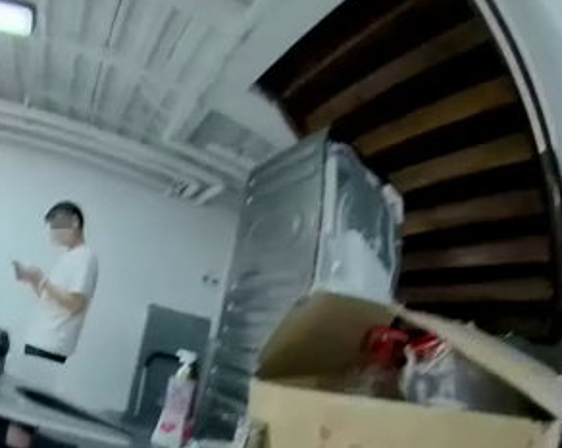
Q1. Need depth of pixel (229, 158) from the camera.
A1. 241.3 centimeters

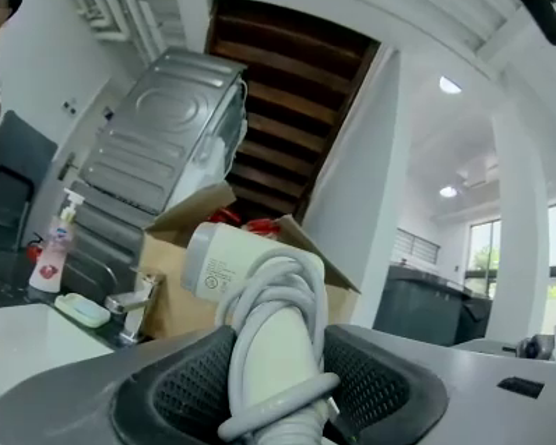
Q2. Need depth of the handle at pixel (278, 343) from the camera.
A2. 10.0 centimeters

